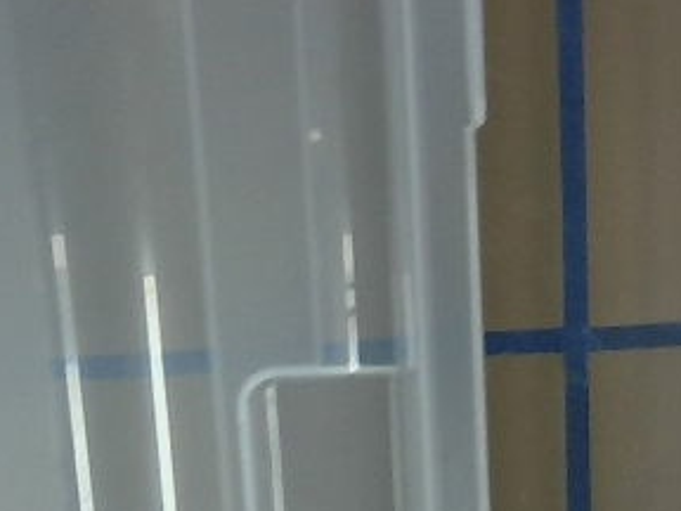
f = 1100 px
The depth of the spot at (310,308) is 42.8 centimetres.
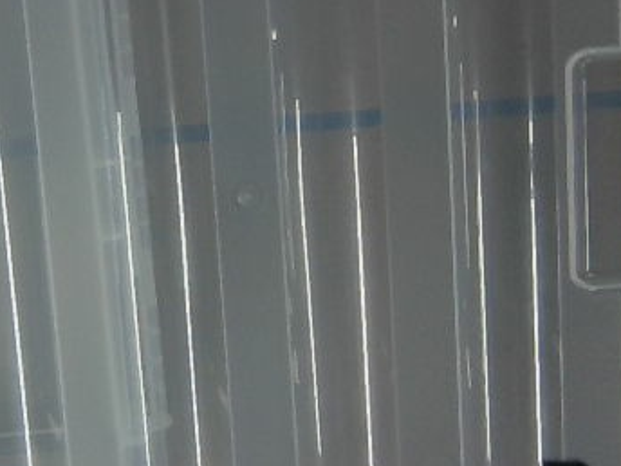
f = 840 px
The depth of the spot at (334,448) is 51.0 centimetres.
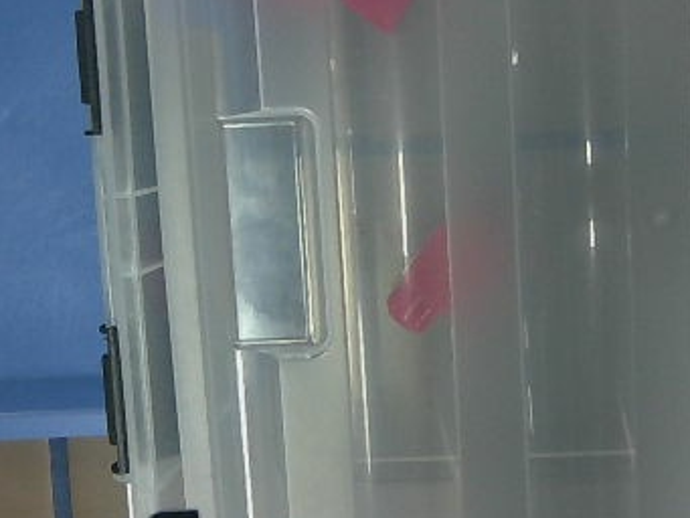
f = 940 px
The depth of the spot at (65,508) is 52.7 centimetres.
